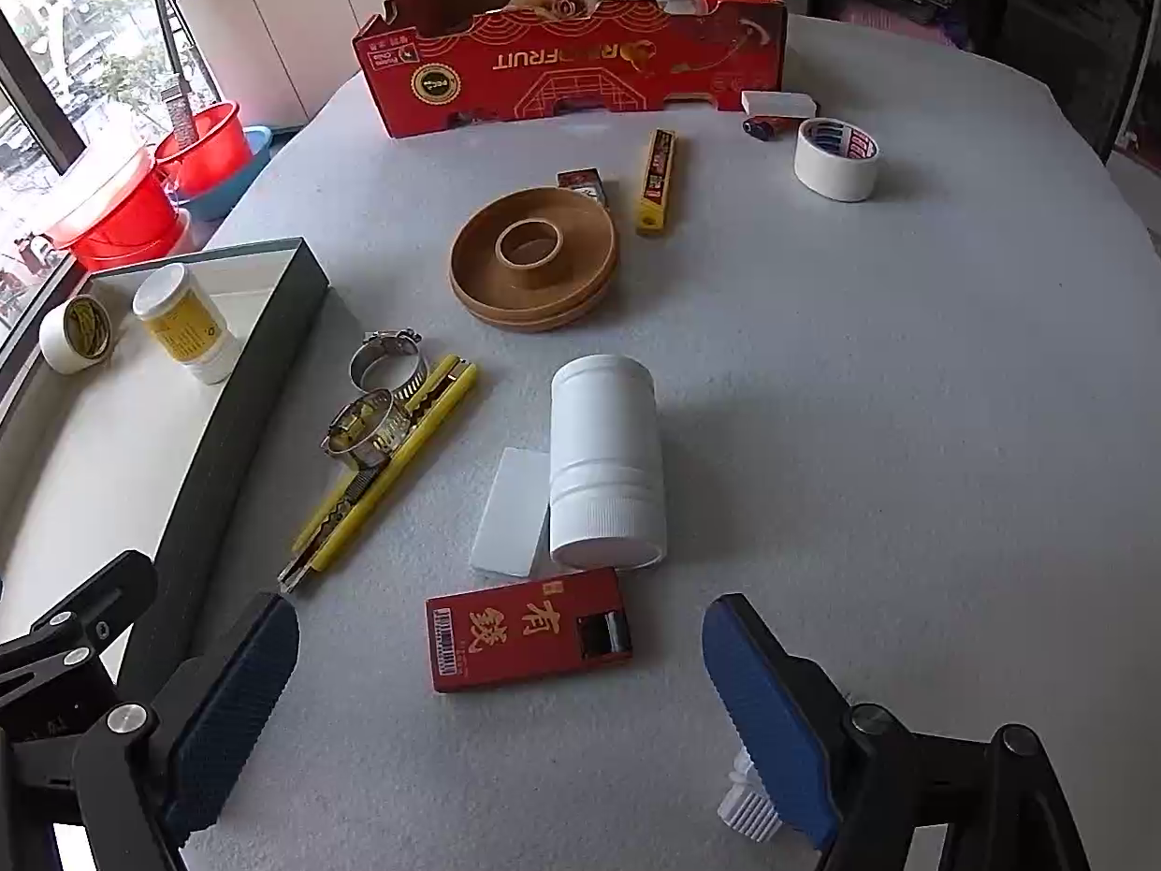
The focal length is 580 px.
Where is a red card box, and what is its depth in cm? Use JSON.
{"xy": [529, 627], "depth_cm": 18.6}
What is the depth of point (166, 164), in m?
1.212
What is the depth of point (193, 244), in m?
1.300
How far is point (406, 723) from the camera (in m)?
0.186
